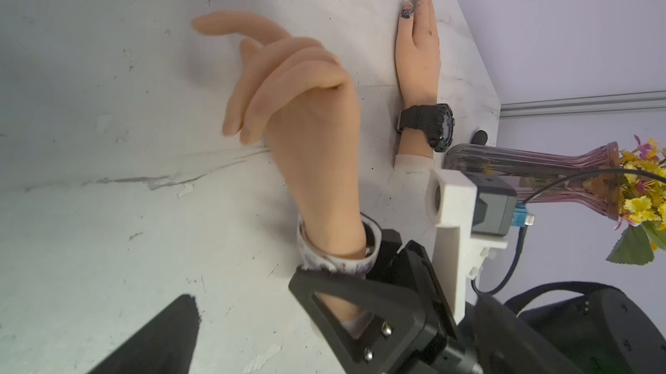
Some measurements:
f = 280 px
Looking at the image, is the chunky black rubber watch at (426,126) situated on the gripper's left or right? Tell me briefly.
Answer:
Looks like right.
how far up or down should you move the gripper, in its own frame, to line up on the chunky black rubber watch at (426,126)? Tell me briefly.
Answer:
Go 3.3 cm down.
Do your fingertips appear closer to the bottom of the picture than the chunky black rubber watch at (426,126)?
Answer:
Yes.
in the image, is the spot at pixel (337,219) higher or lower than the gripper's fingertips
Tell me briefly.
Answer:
In the image, the spot at pixel (337,219) appears higher than the gripper's fingertips.
